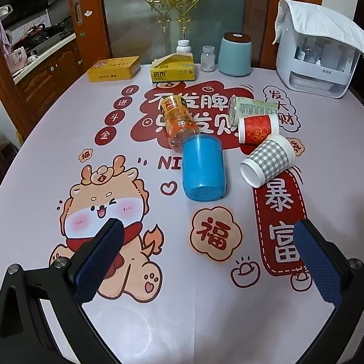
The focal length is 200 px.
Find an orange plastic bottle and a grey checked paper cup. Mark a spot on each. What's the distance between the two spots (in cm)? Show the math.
Orange plastic bottle: at (177, 122), depth ≈ 36.1 cm
Grey checked paper cup: at (267, 159), depth ≈ 31.7 cm
Difference across the image ≈ 16.8 cm
Depth difference = 36.1 − 31.7 = 4.4 cm
Straight-line distance = √(difference across the image² + depth difference²) = √(16.8² + 4.4²) = 17.4 cm
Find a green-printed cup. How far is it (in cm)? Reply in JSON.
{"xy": [252, 109], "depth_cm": 40.7}
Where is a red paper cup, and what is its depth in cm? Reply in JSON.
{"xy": [258, 132], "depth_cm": 37.3}
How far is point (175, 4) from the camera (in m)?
0.52
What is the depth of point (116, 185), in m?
0.34
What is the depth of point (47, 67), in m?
1.04
